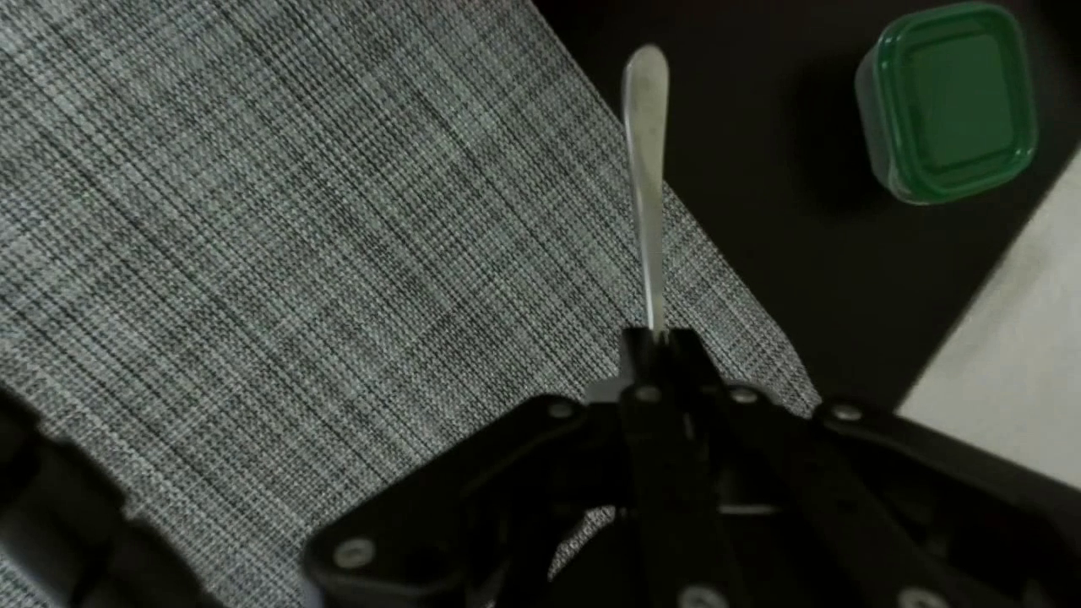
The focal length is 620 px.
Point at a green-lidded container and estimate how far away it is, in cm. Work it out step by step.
Position in the image: (943, 85)
Opposite edges: (862, 120), (1031, 86)
Span in pixels = √((1031 - 862)² + (120 - 86)²) = 172 px
Real span ≈ 8.4 cm
Distance = focal length × real span / span in pixels = 620 × 8.4 / 172 = 30.3 cm
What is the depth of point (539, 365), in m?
0.28
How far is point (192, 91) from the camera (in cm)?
23.0
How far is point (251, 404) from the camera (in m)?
0.24
